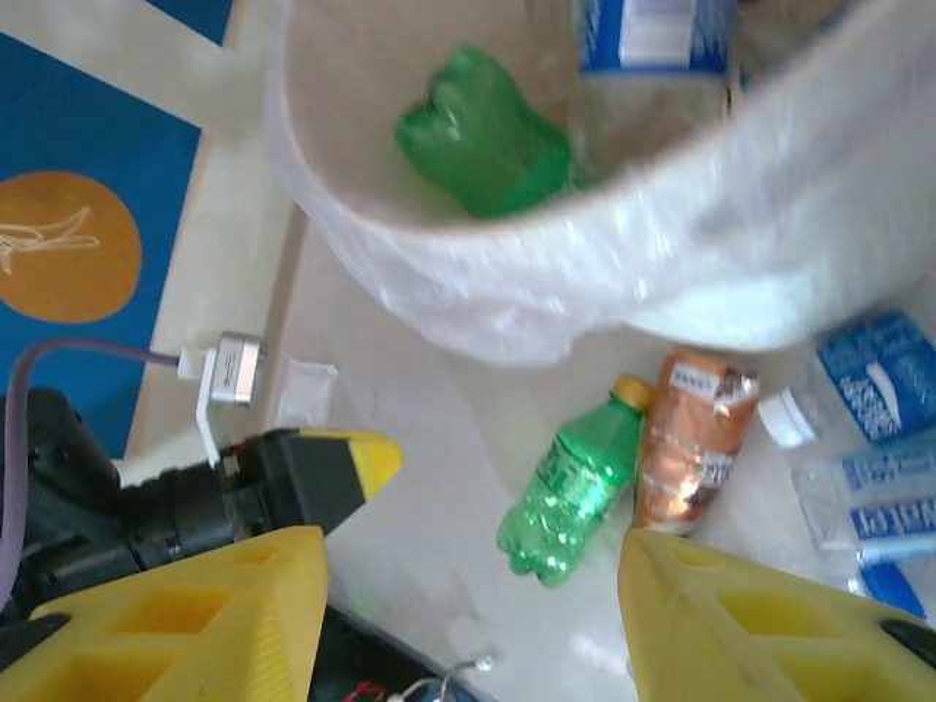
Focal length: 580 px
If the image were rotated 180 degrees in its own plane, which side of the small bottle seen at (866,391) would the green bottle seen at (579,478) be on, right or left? Right
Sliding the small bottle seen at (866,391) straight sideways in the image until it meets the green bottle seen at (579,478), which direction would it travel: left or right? Left
